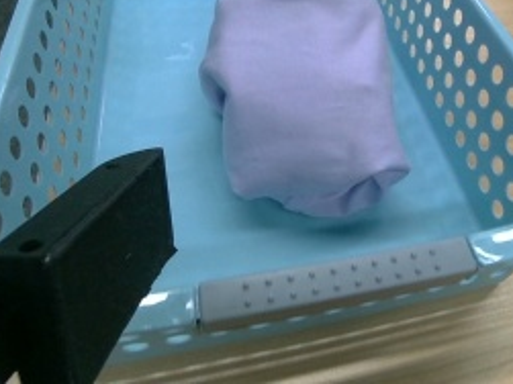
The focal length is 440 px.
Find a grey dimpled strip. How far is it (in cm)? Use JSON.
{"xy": [260, 297], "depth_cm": 11.6}
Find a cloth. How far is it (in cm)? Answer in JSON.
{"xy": [295, 70], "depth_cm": 19.2}
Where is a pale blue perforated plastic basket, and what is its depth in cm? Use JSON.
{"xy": [95, 97], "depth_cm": 24.9}
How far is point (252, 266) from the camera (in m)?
0.206
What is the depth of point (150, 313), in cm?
11.4
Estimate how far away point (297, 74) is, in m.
0.191
